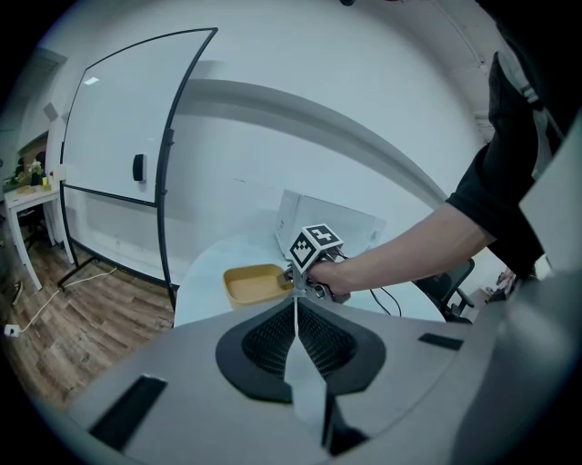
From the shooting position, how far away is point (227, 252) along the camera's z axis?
0.470 m

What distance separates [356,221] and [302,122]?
0.652 metres

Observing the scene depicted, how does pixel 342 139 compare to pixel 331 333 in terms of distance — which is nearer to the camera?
pixel 331 333

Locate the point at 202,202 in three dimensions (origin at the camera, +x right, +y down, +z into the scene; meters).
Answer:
(-0.557, -0.179, 0.751)

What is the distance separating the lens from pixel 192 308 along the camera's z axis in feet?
0.749

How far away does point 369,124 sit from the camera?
0.596 meters

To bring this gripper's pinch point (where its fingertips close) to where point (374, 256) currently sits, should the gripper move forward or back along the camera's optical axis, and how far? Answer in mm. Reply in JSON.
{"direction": "forward", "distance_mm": 95}

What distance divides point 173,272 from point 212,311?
1.020 meters

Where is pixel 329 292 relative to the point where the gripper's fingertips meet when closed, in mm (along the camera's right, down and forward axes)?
(65, 67, 143)

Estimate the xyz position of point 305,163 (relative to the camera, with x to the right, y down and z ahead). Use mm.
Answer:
(74, -411, 765)

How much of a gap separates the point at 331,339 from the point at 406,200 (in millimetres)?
1354

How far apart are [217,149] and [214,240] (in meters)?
0.569

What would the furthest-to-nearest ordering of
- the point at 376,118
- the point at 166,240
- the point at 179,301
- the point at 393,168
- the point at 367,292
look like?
the point at 393,168, the point at 166,240, the point at 376,118, the point at 367,292, the point at 179,301

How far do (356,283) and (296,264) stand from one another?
11.5 centimetres

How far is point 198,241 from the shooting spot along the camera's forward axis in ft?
2.715

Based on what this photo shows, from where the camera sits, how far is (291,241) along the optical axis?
487 millimetres

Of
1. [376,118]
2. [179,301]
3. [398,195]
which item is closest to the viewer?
[179,301]

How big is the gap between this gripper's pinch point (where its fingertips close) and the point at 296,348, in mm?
201

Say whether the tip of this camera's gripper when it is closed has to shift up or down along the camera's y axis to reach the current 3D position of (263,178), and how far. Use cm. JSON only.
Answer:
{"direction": "up", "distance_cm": 36.6}

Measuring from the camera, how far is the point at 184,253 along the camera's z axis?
84.0cm

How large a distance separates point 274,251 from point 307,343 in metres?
0.493

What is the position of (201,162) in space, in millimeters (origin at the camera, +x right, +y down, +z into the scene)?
(-535, -410, 668)

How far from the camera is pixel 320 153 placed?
0.758m

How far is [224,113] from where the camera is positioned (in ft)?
1.934

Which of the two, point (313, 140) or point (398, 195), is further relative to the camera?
point (398, 195)

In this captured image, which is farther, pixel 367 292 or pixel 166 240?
pixel 166 240

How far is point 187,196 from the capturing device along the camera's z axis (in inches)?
28.38
